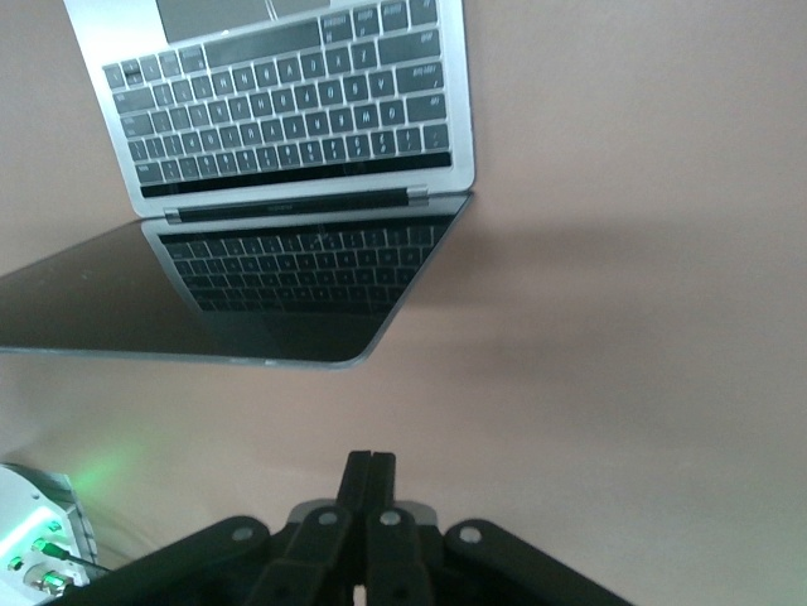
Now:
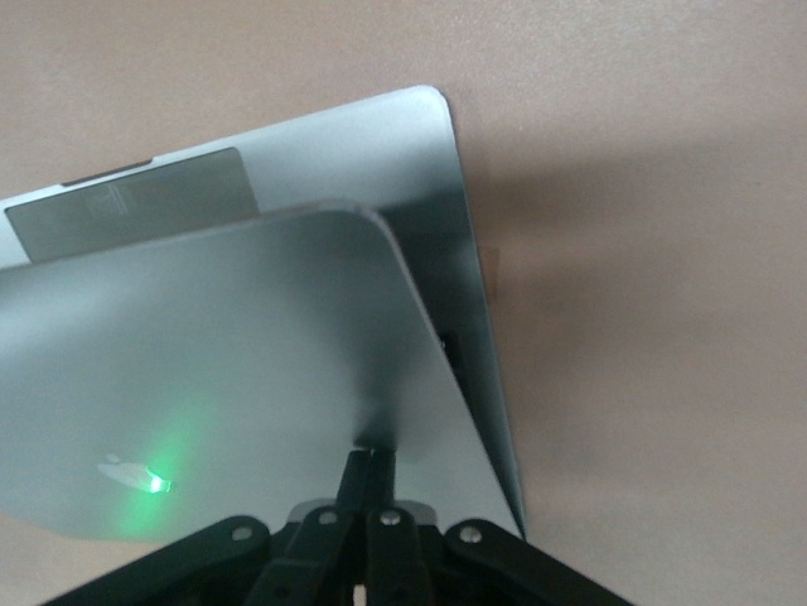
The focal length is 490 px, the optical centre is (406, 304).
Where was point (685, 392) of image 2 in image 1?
[588, 38]
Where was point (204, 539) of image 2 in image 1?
on the gripper
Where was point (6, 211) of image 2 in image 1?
out of view
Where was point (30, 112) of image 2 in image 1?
out of view
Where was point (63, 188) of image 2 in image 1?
out of view
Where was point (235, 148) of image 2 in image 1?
out of view
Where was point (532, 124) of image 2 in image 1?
out of view
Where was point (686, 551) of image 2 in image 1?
[585, 182]
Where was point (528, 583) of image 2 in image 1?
on the gripper
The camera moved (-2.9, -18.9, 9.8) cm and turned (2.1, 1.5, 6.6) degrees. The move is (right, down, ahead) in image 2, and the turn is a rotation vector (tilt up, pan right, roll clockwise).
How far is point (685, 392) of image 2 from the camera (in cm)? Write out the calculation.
Match in image 1: (588, 38)
Lens distortion: small
Without the rotation = (588, 38) rotated by (-2.1, -1.5, -6.6) degrees = (540, 45)
Parallax in y = 45 − 392 = -347 px
Pixels from centre = 45 − 304 = -259 px
Depth = (focal length × move down − pixels from centre × move ahead) / parallax = (490 × (-18.9) − (-259) × 9.8) / (-347) = (-9261 − (-2538.2)) / (-347) = -6722.8 / (-347) = 19.4 cm
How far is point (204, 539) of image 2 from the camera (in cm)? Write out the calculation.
Match in image 1: it moves with the camera, so can't triangulate
Depth by eye ≈ 10.6 cm
